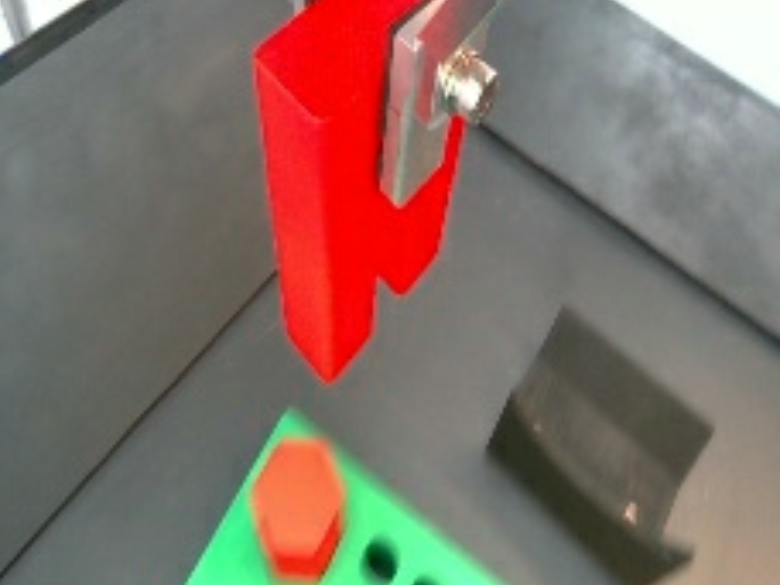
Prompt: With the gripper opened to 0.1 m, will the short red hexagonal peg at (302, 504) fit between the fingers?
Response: yes

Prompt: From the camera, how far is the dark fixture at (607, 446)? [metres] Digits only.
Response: 0.405

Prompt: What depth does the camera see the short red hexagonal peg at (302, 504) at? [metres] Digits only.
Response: 0.294

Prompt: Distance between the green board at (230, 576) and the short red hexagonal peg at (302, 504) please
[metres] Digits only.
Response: 0.071

